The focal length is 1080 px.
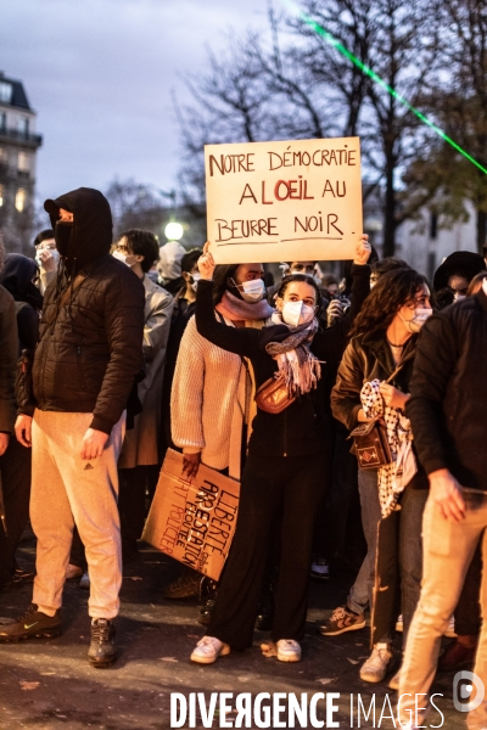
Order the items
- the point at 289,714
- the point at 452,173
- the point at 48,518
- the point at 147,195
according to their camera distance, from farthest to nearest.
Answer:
the point at 147,195 > the point at 452,173 > the point at 48,518 > the point at 289,714

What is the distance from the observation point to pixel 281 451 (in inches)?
223

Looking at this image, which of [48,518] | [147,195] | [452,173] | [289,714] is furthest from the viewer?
[147,195]

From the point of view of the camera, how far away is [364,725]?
190 inches

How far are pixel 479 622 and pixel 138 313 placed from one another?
2358 millimetres

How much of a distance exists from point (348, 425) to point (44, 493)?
5.47 ft

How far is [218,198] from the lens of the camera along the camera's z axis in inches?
232

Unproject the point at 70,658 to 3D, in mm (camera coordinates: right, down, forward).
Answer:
(-894, 1515, 5578)

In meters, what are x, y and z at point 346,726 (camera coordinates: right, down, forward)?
(0.46, 1.61, 4.81)

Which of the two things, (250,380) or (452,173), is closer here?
(250,380)

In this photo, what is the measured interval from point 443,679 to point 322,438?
4.50 feet

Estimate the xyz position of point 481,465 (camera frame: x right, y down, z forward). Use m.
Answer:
(0.95, 0.40, 4.30)

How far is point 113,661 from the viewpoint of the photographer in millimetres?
5527

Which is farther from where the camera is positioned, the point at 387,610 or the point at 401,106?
the point at 401,106

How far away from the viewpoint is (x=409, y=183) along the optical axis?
2158 centimetres

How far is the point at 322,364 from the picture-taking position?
19.8 feet

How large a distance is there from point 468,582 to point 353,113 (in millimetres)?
15750

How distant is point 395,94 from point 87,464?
15349 millimetres

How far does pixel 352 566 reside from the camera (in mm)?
7547

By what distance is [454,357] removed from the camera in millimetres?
4387

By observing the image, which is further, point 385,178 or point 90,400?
point 385,178

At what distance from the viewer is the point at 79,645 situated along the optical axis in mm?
5793

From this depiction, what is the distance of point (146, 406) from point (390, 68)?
13.2 meters
